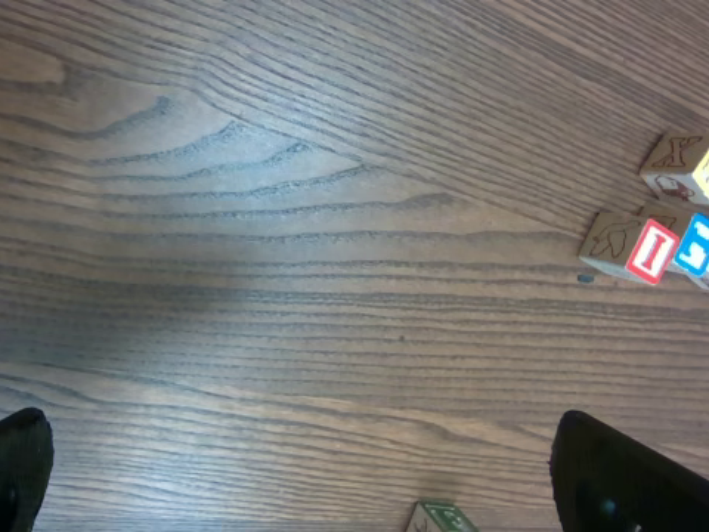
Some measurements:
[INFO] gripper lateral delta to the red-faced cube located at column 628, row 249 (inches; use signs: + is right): +7
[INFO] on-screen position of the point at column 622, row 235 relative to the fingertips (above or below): above
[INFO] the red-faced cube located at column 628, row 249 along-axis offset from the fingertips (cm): 16
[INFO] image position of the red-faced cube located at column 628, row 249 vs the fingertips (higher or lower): higher
